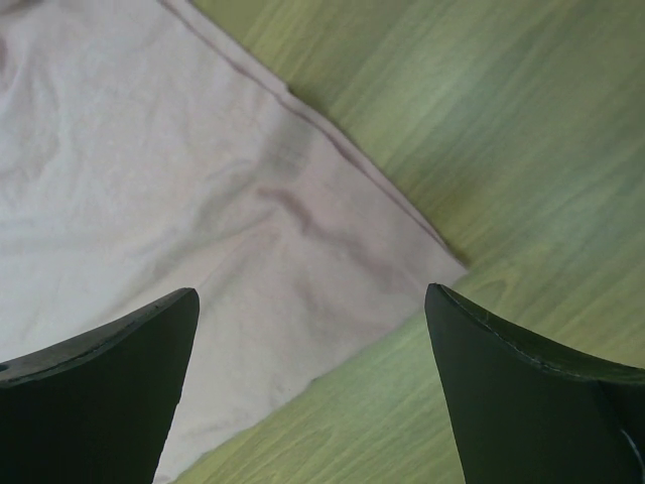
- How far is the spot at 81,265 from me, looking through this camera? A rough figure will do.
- approximately 31 centimetres
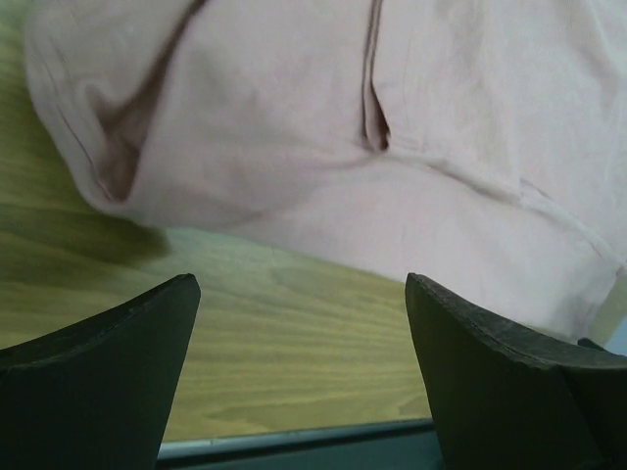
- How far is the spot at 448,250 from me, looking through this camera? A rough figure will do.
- approximately 27 centimetres
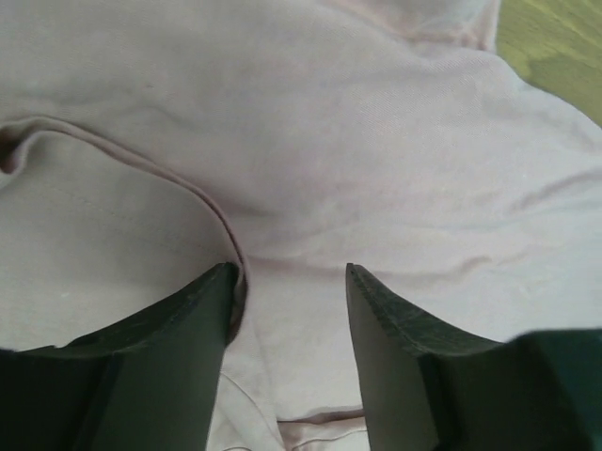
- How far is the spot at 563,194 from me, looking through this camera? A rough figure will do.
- approximately 24 centimetres
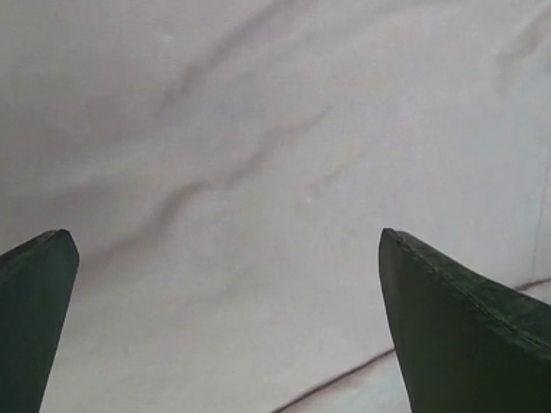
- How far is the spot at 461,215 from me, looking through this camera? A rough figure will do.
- approximately 33 centimetres
